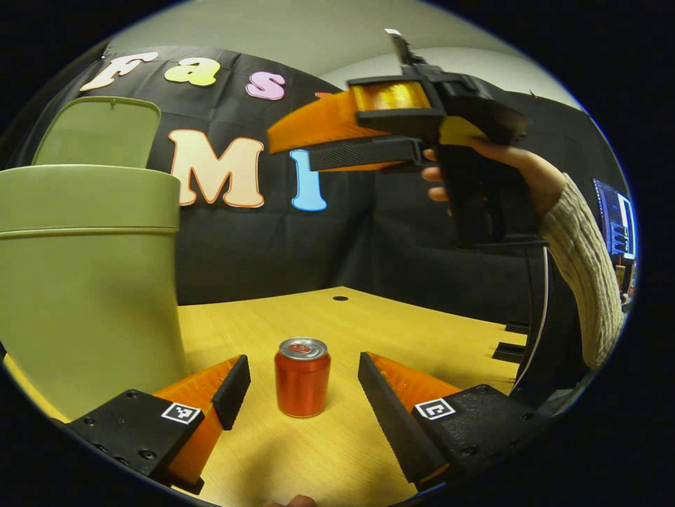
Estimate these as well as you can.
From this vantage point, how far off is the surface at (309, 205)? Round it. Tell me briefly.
83 cm from the camera.

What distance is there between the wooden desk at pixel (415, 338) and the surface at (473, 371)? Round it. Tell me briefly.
About 18 cm.

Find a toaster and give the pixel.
The camera can't see the toaster from here.

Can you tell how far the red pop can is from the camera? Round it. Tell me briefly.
17 cm or so.

